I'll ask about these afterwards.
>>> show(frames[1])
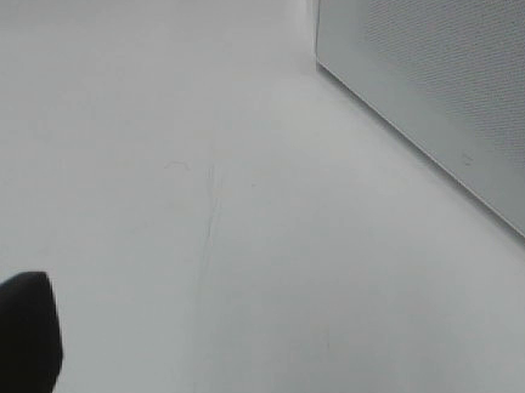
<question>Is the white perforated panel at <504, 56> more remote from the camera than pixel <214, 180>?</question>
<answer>no</answer>
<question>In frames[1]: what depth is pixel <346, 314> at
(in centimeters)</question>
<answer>39.3 cm</answer>
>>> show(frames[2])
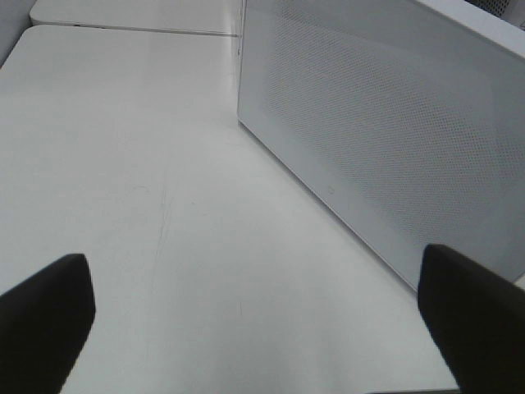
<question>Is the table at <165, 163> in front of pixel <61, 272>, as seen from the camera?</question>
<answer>no</answer>
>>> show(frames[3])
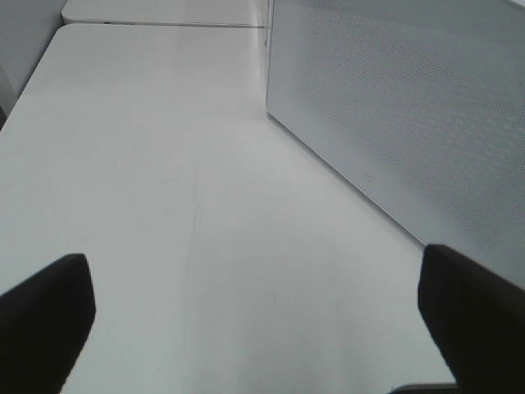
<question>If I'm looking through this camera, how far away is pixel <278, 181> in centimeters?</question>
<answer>47.4 cm</answer>
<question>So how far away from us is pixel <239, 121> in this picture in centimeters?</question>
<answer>54.2 cm</answer>
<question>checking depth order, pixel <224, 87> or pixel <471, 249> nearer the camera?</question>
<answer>pixel <471, 249></answer>
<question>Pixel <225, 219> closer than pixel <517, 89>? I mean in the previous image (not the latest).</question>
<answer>no</answer>
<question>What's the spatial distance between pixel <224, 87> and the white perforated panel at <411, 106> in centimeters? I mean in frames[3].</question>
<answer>30.9 cm</answer>
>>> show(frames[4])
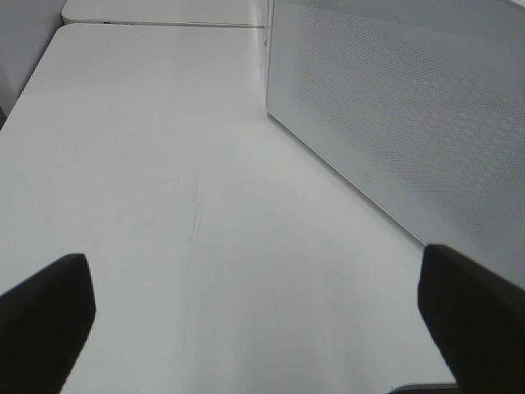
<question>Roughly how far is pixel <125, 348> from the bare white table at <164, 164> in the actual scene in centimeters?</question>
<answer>21.4 cm</answer>
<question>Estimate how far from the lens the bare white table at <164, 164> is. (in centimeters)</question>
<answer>48.8 cm</answer>
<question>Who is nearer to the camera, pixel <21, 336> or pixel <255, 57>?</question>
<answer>pixel <21, 336></answer>
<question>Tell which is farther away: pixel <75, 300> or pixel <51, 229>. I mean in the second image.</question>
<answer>pixel <51, 229></answer>
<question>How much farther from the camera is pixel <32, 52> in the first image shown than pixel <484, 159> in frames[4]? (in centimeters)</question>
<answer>25.0 cm</answer>
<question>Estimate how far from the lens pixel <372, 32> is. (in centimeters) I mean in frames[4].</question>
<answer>34.9 cm</answer>
